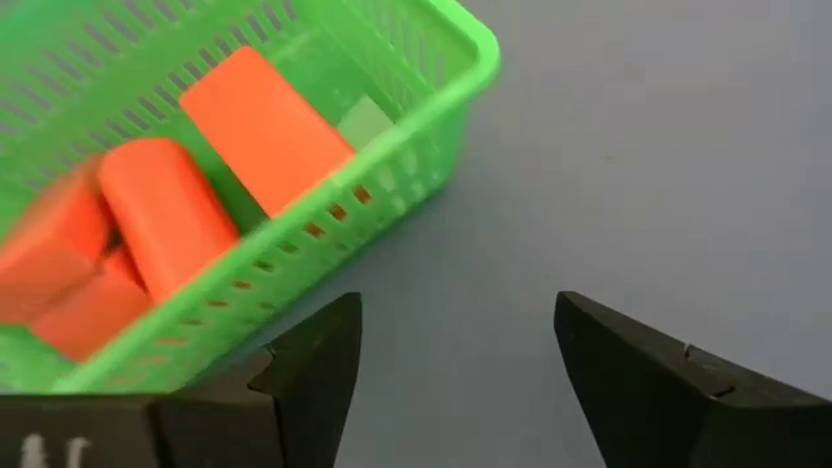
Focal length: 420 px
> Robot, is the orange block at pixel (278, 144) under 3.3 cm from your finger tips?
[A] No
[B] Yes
A
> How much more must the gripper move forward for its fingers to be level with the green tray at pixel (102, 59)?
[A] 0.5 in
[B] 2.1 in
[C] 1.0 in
B
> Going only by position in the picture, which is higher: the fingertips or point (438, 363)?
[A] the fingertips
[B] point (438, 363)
A
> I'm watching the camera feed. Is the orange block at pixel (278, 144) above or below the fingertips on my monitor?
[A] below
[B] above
B
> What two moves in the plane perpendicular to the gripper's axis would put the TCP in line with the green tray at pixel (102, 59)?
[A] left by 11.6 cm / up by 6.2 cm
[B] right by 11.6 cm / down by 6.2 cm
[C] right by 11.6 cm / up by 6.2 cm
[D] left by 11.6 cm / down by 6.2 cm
A
